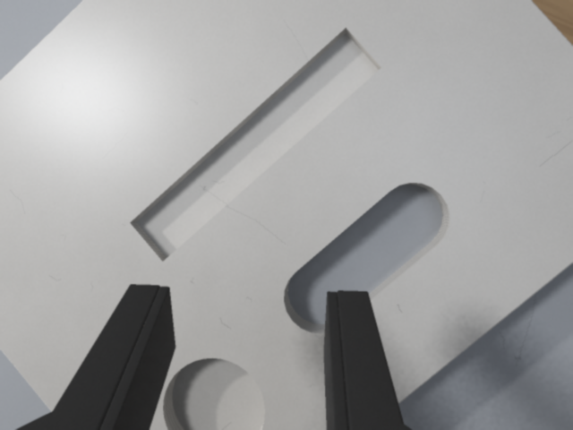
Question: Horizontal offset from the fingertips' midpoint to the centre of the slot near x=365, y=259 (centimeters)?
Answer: 2.7

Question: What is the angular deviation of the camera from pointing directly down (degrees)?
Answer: 6

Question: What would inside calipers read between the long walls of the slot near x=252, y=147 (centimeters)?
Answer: 1.7

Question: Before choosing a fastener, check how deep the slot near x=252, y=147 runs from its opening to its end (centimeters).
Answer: 0.6

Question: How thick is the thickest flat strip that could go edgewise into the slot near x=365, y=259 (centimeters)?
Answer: 2.2

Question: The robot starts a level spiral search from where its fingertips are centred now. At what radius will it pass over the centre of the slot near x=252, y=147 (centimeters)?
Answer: 4.3

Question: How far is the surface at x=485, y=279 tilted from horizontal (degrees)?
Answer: 0

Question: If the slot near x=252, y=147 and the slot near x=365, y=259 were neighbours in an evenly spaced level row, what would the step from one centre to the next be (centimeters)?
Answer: 5.0

